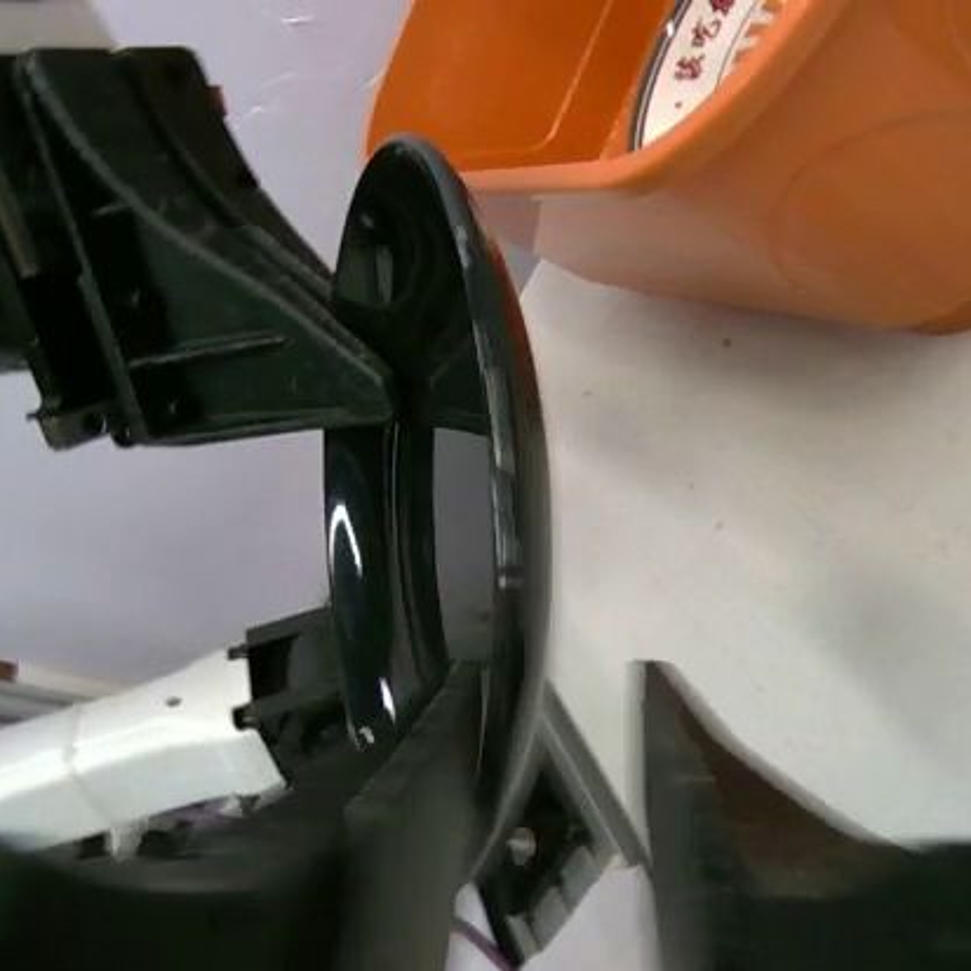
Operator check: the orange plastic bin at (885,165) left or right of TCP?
Right
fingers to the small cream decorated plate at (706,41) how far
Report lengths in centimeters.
42.2cm
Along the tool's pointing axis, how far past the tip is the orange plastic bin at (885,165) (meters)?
0.198m
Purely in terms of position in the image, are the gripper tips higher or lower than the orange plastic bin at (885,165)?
Lower
